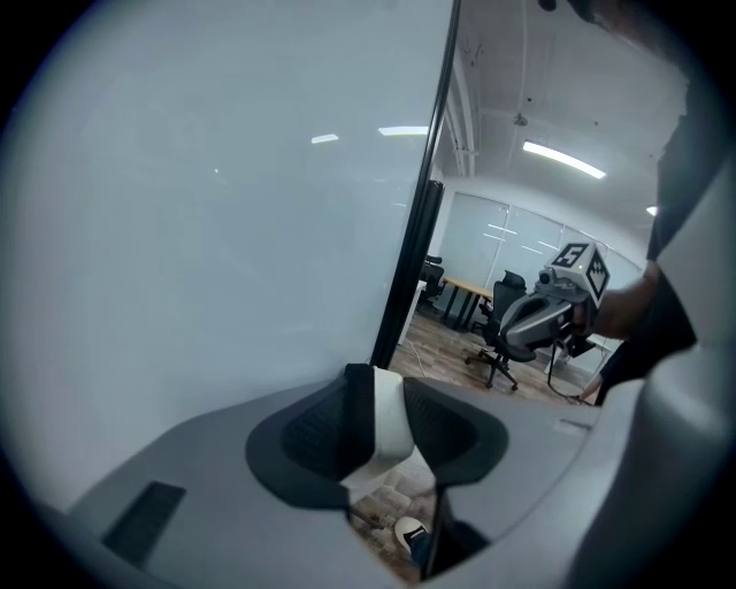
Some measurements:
depth of the spot at x=458, y=243: 3.2 m
the spot at x=443, y=214 distance from lens: 3.2 m
the spot at x=513, y=196 z-depth: 2.5 m
the spot at x=339, y=272-the spot at x=406, y=291 closer to camera: the spot at x=339, y=272
